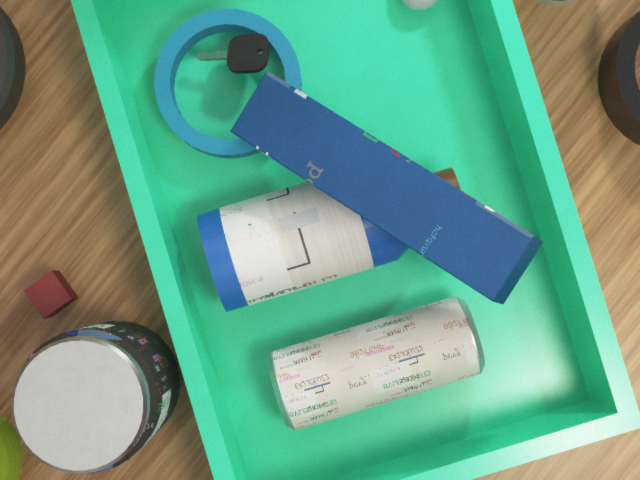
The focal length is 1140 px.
the key at column 242, row 54 depth from viewpoint: 74.8 centimetres.
the key at column 242, row 54 to the point at column 52, row 303 straight line: 20.5 centimetres.
distance the jar at column 94, row 396 to the point at column 351, row 285: 20.6 centimetres.
depth order the jar at column 94, row 396 vs the point at column 130, row 467 - farther: The point at column 130, row 467.
sensor-to-can at column 376, row 363 distance: 71.8 centimetres.
lens-to-point at column 540, row 229 distance: 76.4 centimetres.
camera range to the point at column 225, row 212: 72.3 centimetres.
straight-line distance the can at column 376, row 363 to the point at column 540, row 229: 14.8 centimetres.
